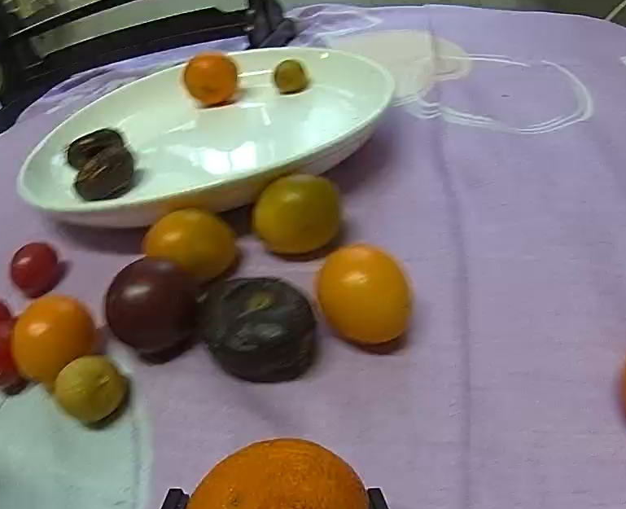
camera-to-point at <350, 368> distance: 18.0 cm
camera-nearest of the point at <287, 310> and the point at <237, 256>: the point at <287, 310>
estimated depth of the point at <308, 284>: 21.9 cm
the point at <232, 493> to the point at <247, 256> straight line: 15.7 cm
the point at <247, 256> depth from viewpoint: 24.0 cm
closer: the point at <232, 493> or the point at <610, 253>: the point at <232, 493>
